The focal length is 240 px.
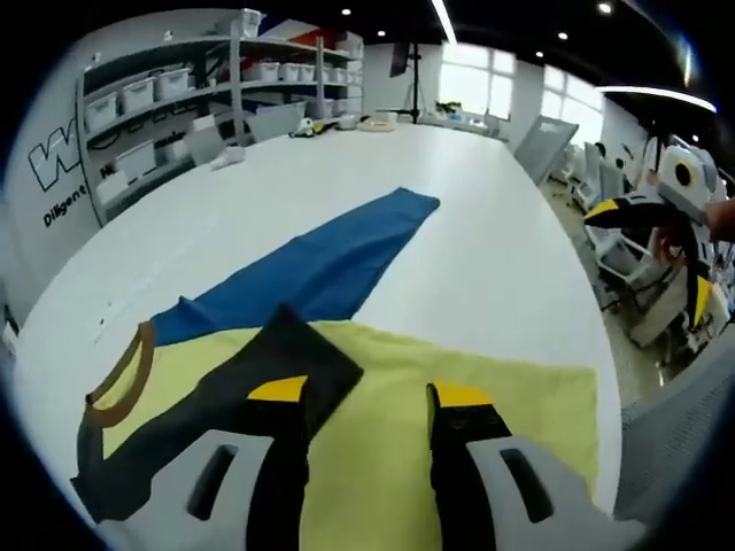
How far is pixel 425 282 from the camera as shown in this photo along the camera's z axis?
0.787ft

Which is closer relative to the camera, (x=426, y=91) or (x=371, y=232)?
(x=371, y=232)

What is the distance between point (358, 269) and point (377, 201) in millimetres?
171

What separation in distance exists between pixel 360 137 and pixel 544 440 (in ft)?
3.596

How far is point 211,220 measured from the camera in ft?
1.148

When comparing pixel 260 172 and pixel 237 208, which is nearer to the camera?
pixel 237 208

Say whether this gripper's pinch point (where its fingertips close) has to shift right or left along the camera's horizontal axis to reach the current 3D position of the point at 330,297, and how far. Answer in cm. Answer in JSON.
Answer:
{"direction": "left", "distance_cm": 3.5}

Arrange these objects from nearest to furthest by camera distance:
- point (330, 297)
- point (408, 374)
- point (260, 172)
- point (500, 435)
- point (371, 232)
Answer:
point (500, 435) → point (408, 374) → point (330, 297) → point (371, 232) → point (260, 172)

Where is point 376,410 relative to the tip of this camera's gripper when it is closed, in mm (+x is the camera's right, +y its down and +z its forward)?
(5, 40, 20)

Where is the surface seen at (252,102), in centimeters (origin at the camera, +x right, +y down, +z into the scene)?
(-154.2, -220.8, 227.3)

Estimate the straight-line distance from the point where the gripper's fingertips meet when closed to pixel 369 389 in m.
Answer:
0.043

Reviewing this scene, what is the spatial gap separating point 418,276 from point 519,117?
6092 millimetres

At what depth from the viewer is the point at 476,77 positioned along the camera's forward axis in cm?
368.1

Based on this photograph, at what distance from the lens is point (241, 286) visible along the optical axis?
0.225 metres

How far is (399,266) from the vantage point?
259 mm

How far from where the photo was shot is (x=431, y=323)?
0.662 feet

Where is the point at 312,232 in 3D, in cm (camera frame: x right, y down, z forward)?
(-7.5, -5.4, 30.2)

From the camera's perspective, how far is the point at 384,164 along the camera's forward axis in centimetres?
56.3

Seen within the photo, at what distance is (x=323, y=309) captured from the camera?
0.207 metres

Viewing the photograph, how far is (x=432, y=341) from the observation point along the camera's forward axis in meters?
0.187

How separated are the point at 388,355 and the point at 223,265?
0.221m

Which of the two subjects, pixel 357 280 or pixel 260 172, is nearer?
pixel 357 280

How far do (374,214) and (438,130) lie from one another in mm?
1324

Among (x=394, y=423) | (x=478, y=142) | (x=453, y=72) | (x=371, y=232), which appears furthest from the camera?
(x=453, y=72)

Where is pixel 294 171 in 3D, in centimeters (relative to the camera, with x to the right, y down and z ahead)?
(-18.6, -24.7, 52.9)

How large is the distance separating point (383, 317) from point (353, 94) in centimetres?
490.4

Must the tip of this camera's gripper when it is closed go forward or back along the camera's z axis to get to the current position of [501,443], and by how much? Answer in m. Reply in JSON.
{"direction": "back", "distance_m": 0.069}
